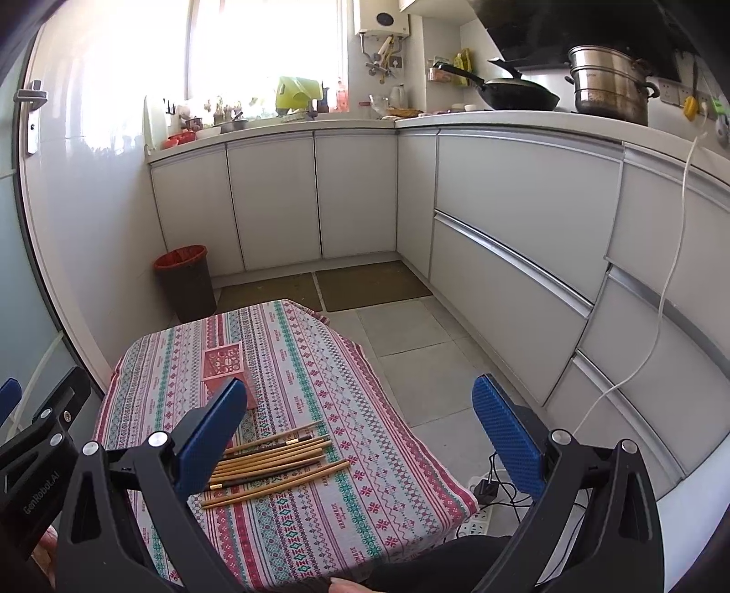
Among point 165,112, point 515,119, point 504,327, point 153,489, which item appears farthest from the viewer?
point 165,112

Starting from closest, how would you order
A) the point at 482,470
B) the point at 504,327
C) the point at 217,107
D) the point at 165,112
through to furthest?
the point at 482,470, the point at 504,327, the point at 165,112, the point at 217,107

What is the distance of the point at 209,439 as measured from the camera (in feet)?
0.249

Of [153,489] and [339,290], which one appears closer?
[153,489]

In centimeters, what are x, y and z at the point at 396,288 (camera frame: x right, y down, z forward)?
(17.1, -6.1, 131.9)

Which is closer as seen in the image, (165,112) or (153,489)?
(153,489)

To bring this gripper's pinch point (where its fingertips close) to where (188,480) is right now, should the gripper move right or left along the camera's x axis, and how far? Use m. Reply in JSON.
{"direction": "left", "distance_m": 0.053}

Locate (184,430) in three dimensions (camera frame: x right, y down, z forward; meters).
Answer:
(-0.057, 0.042, 0.070)

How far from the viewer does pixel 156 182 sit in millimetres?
972

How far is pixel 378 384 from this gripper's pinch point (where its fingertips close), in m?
0.424

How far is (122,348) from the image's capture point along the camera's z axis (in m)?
0.676

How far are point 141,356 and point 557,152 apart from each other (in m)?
1.087

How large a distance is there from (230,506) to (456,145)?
41.92 inches

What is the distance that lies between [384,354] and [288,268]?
743mm

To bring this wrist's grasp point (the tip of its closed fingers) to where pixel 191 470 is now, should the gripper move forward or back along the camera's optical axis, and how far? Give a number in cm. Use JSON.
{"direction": "back", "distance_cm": 6.7}

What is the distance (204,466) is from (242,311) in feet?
2.224

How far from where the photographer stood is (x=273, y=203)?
3.969 ft

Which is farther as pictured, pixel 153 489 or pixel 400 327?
pixel 400 327

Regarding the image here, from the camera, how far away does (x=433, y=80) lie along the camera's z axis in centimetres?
119.2

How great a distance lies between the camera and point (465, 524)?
424 millimetres

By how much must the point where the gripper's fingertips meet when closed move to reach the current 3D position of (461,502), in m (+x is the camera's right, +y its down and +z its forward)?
(0.140, 0.244, 0.171)

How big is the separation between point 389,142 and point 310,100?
0.580 m

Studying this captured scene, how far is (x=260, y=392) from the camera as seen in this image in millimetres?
487

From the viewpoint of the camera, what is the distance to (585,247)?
426mm

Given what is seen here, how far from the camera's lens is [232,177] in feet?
3.572

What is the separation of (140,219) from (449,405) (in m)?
1.353

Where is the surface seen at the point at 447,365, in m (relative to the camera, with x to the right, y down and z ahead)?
(0.291, 0.212, 0.892)
